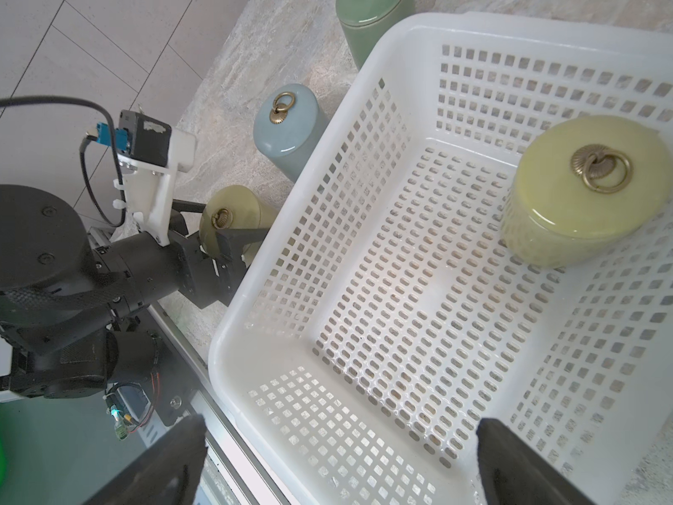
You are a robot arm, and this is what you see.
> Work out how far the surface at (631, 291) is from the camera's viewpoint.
about 17.8 cm
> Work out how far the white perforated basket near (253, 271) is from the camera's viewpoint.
about 26.0 cm
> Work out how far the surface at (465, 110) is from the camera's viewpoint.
about 27.3 cm
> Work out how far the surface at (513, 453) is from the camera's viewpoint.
about 7.4 cm
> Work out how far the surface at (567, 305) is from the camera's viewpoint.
about 24.3 cm
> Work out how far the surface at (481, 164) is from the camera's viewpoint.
about 29.6 cm
